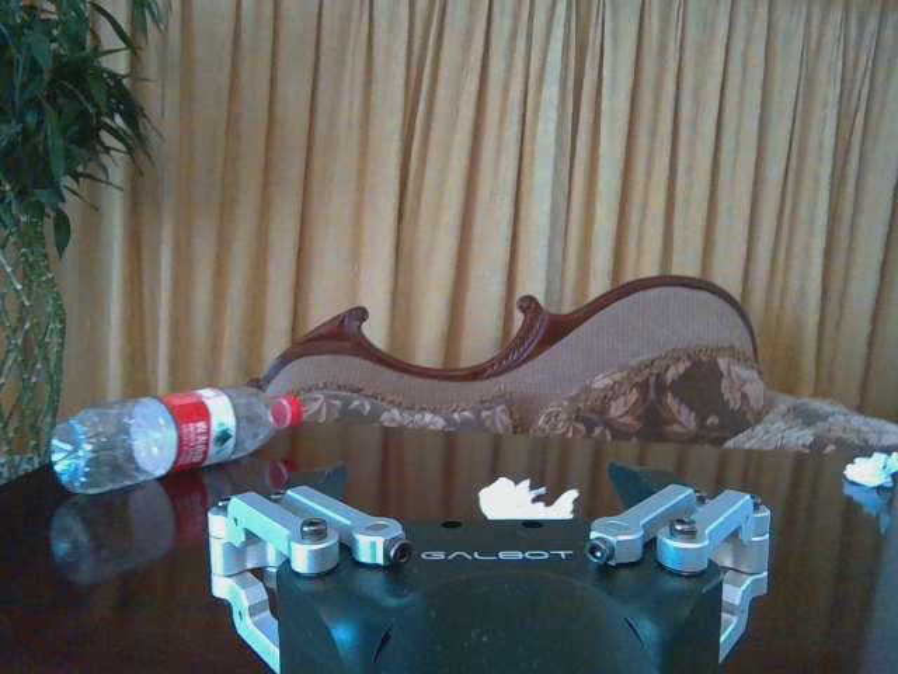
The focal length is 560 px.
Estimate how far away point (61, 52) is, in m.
1.523
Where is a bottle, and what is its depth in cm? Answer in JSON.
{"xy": [114, 445], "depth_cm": 38.5}
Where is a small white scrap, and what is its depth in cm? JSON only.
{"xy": [507, 499], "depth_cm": 38.0}
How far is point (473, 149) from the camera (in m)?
2.290
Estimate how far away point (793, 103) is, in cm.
238.5
